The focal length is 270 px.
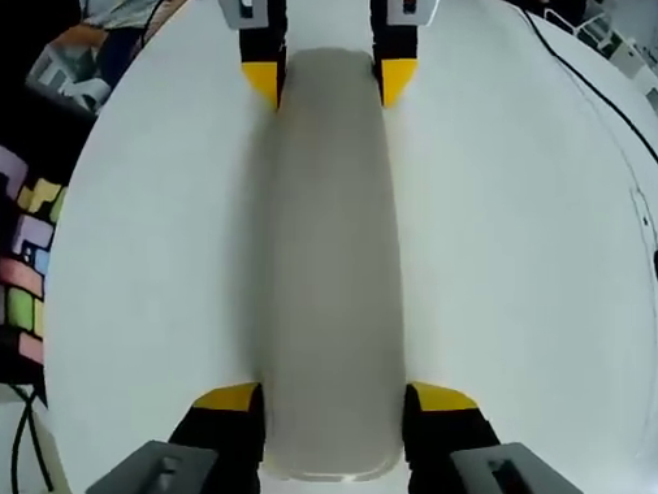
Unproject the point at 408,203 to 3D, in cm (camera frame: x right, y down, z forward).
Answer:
(4.4, -2.4, 14.5)

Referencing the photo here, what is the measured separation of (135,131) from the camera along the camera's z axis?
17.4 cm

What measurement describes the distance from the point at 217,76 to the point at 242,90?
41 mm

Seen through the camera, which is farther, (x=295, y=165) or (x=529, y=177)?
(x=529, y=177)

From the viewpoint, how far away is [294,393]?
0.09 meters

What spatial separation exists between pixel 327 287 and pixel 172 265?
0.10 m

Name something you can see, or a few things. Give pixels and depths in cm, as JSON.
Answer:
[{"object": "case", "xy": [330, 251], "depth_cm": 10.1}]

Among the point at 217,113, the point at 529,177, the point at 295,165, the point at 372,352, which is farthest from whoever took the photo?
the point at 217,113

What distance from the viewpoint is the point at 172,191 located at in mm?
152

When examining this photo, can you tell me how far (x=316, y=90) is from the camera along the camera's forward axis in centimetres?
13.0

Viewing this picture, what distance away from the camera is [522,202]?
0.475ft

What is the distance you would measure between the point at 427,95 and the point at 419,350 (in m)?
0.17

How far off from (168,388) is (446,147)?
8.66 inches

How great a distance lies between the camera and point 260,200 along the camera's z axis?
0.15 metres

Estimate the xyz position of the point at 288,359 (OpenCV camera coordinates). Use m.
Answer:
(-0.015, 0.039, 0.090)

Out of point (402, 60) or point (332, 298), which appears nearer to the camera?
point (332, 298)

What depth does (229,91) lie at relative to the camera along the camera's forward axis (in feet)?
0.58

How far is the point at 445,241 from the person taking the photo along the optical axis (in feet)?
0.45
